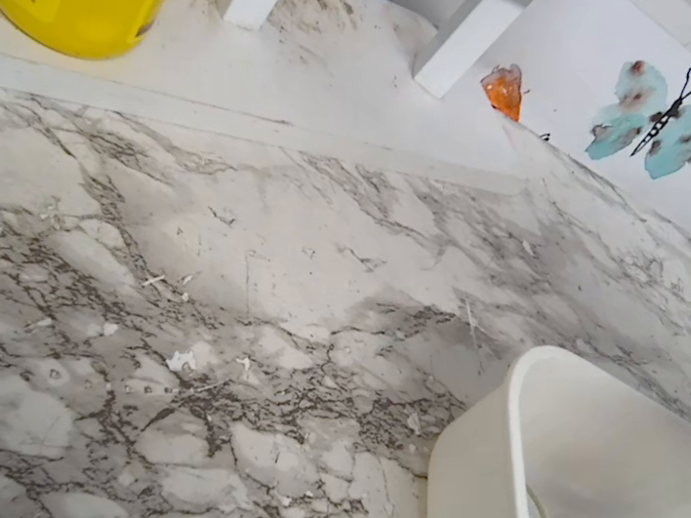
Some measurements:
(1) Can you tell me whether pixel (212, 260) or pixel (387, 289) is closer to the camera? Answer in JSON.
Solution: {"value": "pixel (212, 260)"}
(2) What depth does the camera see pixel (633, 351) at? [m] Roughly is fine. Answer in JSON.
Solution: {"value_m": 0.48}
(3) What's the range from the camera to pixel (579, 91)? [m] Roughly is fine. Answer in JSON.
Solution: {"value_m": 0.59}
(4) In this image, which is closer: pixel (22, 249) or pixel (670, 493)? Answer in JSON.
Solution: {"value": "pixel (22, 249)"}
